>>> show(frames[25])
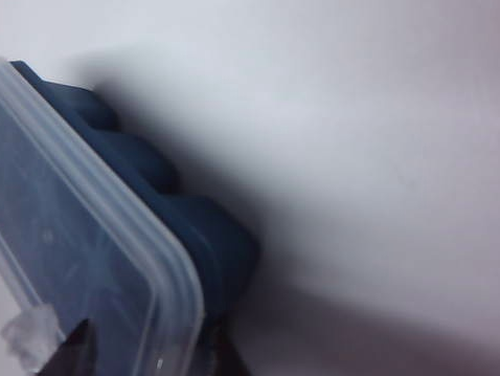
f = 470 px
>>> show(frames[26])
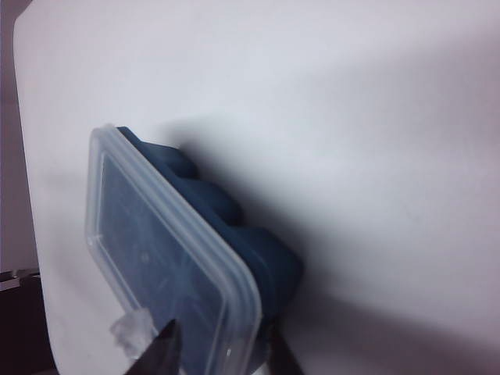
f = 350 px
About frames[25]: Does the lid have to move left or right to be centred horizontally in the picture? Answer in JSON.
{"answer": "right"}
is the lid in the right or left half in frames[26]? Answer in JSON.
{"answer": "left"}
